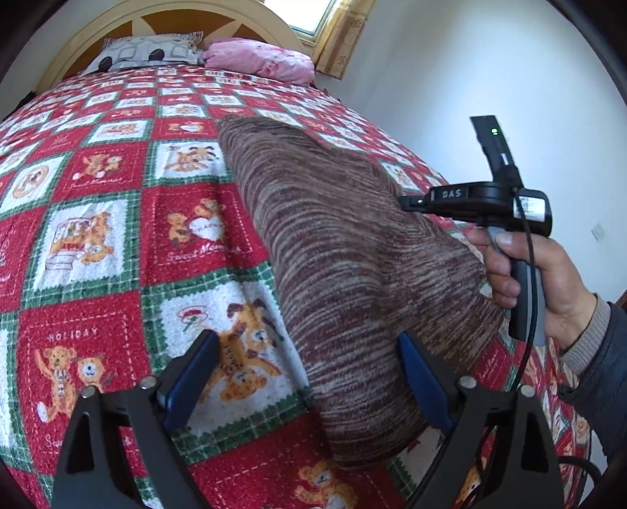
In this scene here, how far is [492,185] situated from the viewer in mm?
144

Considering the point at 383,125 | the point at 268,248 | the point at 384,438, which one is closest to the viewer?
the point at 384,438

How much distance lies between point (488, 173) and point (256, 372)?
1.66m

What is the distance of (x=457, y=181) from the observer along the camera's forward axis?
4.260ft

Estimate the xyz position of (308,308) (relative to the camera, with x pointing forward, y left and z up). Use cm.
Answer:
(11.4, -0.1, -2.0)

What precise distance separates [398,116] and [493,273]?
1.92 meters

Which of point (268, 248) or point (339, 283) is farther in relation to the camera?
point (268, 248)

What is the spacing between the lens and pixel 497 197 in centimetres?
14.1

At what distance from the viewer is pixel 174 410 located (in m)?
0.06

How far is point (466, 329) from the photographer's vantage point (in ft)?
0.50

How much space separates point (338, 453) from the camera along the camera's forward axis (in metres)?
0.09

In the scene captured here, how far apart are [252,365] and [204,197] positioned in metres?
0.14

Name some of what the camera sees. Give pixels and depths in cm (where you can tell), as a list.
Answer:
- white wall [489,78]
- yellow wooden headboard [188,15]
- grey patterned pillow [149,53]
- brown striped knit garment [352,269]: 12.1 cm
- pink pillow [258,58]

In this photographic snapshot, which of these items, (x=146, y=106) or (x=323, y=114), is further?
(x=323, y=114)

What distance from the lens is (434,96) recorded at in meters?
1.24

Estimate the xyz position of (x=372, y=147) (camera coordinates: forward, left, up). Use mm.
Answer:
(517, -161, 291)

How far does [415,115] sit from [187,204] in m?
1.90

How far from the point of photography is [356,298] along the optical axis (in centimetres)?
11.2
